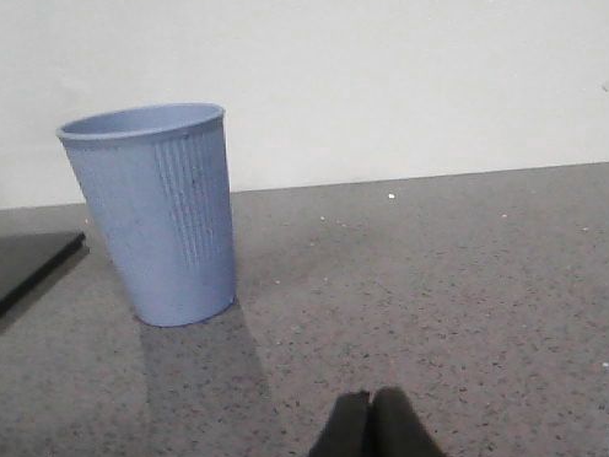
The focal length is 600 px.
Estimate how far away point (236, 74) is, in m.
0.538
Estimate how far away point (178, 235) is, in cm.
30.7
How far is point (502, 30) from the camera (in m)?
0.530
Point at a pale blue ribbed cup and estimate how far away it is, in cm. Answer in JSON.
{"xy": [150, 167], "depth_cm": 28.7}
